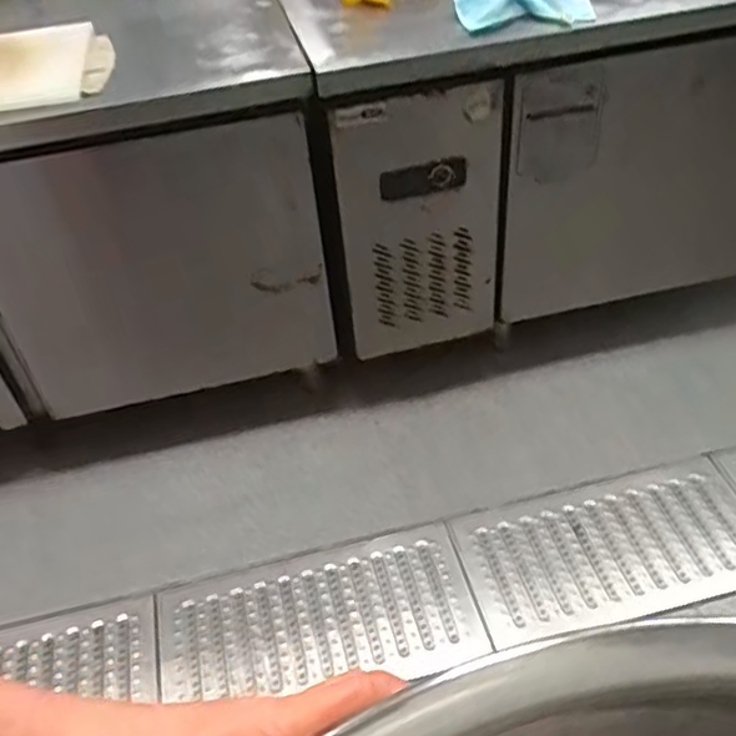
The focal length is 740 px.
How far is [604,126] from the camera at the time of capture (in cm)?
142.3

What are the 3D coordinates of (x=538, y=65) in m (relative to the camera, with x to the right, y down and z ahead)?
(0.292, -0.518, 1.287)

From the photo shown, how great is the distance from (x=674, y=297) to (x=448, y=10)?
87.9cm

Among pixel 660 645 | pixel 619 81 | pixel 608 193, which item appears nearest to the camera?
pixel 660 645

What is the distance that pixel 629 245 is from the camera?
1.66 m

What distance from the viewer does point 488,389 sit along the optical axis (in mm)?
1832

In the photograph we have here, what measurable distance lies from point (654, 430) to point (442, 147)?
826mm

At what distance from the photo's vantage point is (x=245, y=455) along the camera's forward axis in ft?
5.93

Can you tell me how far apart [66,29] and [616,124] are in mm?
1159

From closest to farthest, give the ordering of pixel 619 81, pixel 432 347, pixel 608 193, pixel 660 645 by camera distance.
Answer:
pixel 660 645
pixel 619 81
pixel 608 193
pixel 432 347

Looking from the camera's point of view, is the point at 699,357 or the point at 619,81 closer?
the point at 619,81

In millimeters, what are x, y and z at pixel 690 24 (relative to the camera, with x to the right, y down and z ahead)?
(570, -607, 1328)

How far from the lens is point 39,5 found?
1.48 meters

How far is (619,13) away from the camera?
1328 millimetres

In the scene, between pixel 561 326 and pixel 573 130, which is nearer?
pixel 573 130

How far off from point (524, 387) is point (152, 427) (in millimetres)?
907

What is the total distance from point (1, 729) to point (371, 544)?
1.31 m

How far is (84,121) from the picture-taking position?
126.0 centimetres

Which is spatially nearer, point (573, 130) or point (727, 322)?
point (573, 130)

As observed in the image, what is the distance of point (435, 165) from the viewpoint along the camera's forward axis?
4.597ft

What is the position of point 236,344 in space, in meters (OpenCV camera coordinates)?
(-0.300, -0.052, 1.689)

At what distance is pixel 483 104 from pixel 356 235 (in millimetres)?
354

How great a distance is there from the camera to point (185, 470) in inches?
71.81
